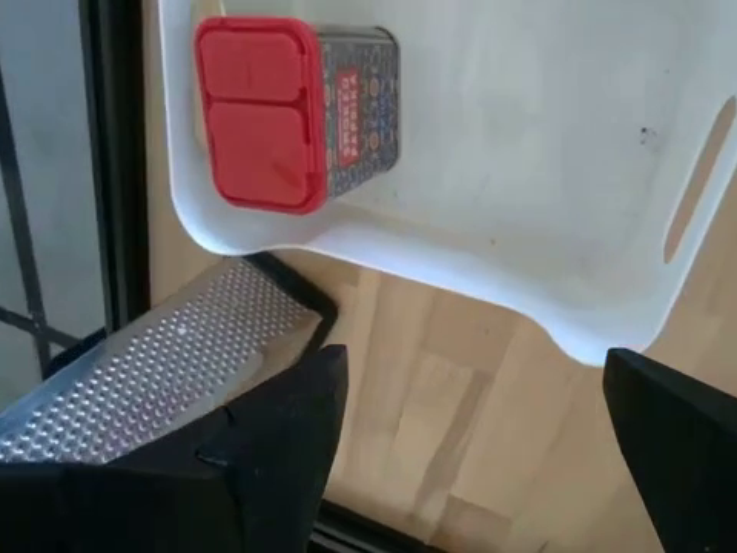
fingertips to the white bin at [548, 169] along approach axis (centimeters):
14.3
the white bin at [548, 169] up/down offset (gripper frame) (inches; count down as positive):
-1.0
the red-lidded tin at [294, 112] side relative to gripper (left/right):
left
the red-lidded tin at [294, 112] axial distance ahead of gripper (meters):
0.081
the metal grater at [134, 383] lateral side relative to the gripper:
left
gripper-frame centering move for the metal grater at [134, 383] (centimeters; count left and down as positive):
(13.3, 5.5)
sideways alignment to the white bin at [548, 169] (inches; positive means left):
-1.8
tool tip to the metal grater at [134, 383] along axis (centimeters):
8.2
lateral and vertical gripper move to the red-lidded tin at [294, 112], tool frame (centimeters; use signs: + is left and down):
(5.6, -5.2)
